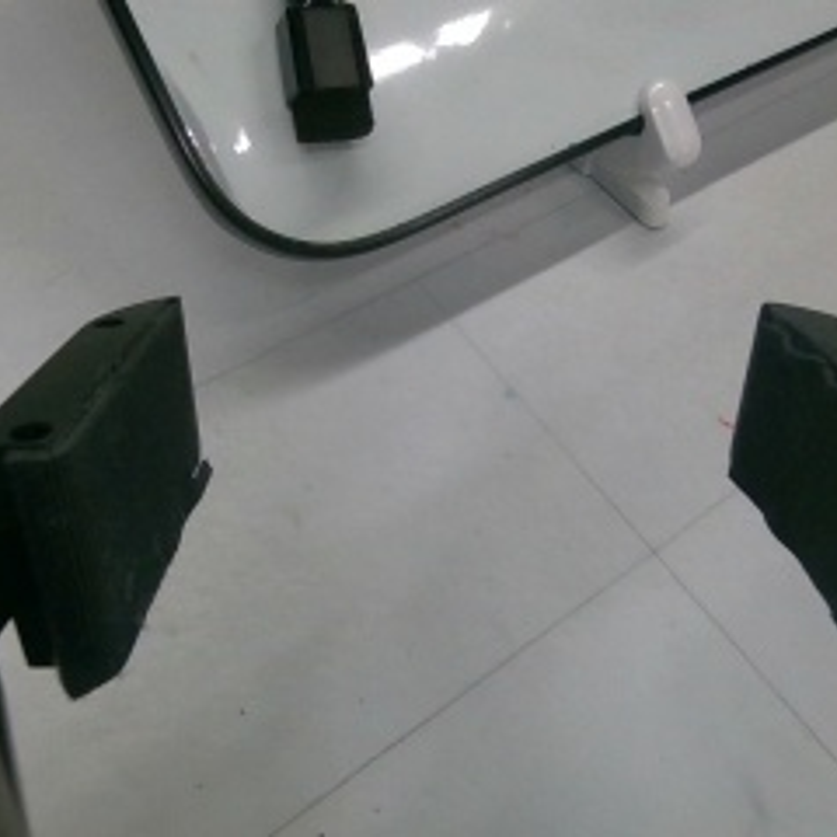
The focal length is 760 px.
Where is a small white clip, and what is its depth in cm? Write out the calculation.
Location: (629, 165)
Endpoints: (618, 198), (691, 113)
Apparent span = √((691 − 618)² + (198 − 113)²) = 112 px
Physical span ≈ 2.9 cm
Distance from the camera = focal length × physical span / apparent span = 760 × 2.9 / 112 = 19.7 cm
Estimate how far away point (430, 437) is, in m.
0.17
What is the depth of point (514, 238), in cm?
20.8
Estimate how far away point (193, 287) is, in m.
0.19
